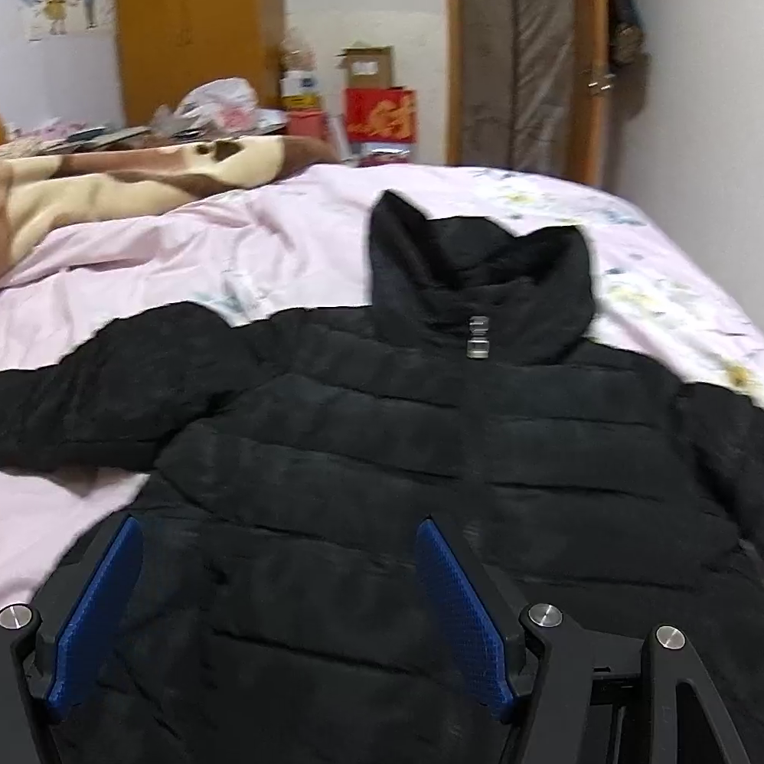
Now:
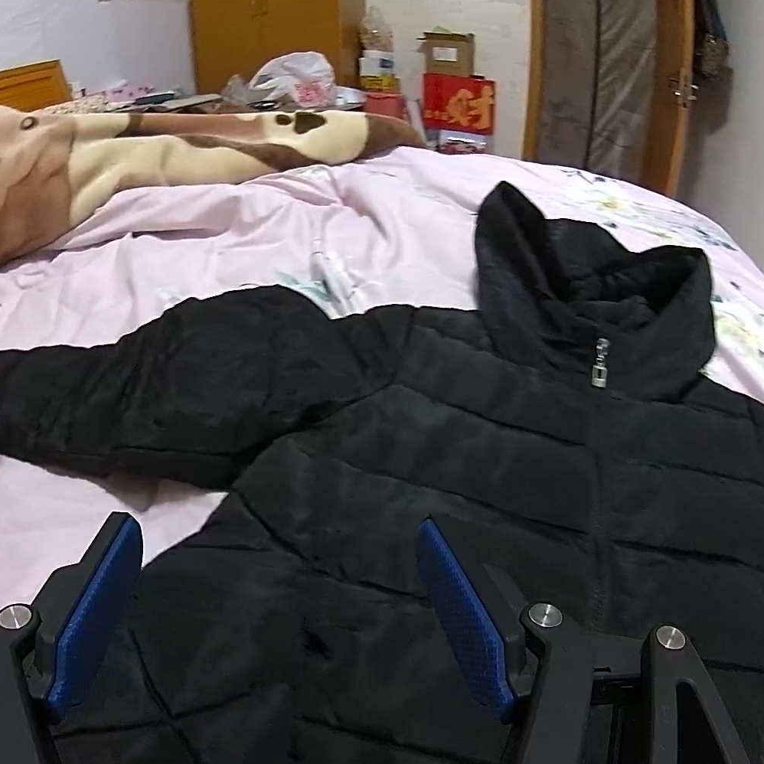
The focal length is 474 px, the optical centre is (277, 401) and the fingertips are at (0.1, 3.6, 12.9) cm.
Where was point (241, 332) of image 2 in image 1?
[156, 342]
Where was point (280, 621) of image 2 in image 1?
[190, 559]
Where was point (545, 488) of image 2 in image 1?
[422, 444]
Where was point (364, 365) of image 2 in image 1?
[260, 359]
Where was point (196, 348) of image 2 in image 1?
[120, 358]
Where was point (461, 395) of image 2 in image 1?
[346, 376]
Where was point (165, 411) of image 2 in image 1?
[98, 410]
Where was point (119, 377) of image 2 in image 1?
[60, 389]
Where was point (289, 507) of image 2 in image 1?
[199, 475]
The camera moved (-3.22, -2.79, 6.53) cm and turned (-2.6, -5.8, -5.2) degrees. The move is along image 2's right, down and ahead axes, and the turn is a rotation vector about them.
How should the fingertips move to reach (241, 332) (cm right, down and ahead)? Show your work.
Match in image 1: (156, 342)
Lens distortion: too large to triangulate
Depth ≈ 35.3 cm
Right of the camera = (x - centre x) * depth / focal length = (241 - 277) * 35.3 / 474 = -2.7 cm
Down from the camera = (y - centre y) * depth / focal length = (332 - 401) * 35.3 / 474 = -5.1 cm
From the fingertips = (right, down, depth) - fingertips = (-2.7, -5.1, 35.3) - (0.1, 3.6, 12.9) = (-2.8, -8.7, 22.4) cm
Would closing now pinch that exact spot? no
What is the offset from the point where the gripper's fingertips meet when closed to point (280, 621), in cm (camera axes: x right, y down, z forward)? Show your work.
Match in image 1: (190, 559)
Lens distortion: too large to triangulate
Depth ≈ 20.8 cm
Right of the camera ≈ 0.2 cm
Down from the camera ≈ 10.5 cm
From the fingertips = (right, down, depth) - fingertips = (0.2, 10.5, 20.8) - (0.1, 3.6, 12.9) = (0.1, 6.9, 7.9) cm
Would closing now pinch that exact spot? no
